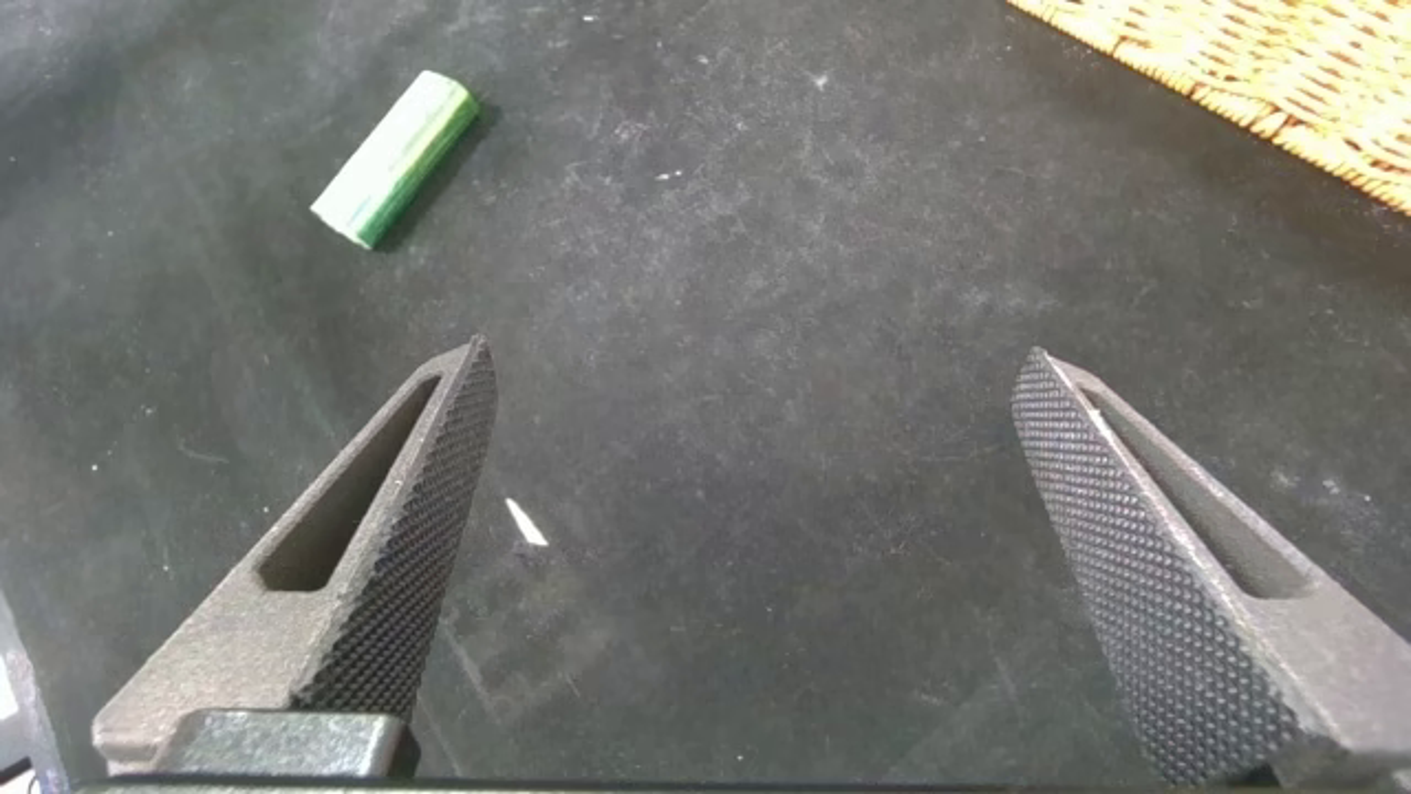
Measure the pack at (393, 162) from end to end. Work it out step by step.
True size ~ 8.4 cm
Edges: (337, 233), (458, 82)
Size in the image = sqrt((458 - 337)**2 + (233 - 82)**2) = 193 px
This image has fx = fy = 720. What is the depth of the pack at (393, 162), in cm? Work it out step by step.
Distance = focal length * true size / size in the image = 720 * 8.4 / 193 = 31.3 cm
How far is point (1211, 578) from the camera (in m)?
0.083
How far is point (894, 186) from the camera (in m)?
0.265
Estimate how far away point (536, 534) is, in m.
0.251
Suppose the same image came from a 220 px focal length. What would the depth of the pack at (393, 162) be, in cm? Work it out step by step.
Distance = focal length * true size / size in the image = 220 * 8.4 / 193 = 9.6 cm
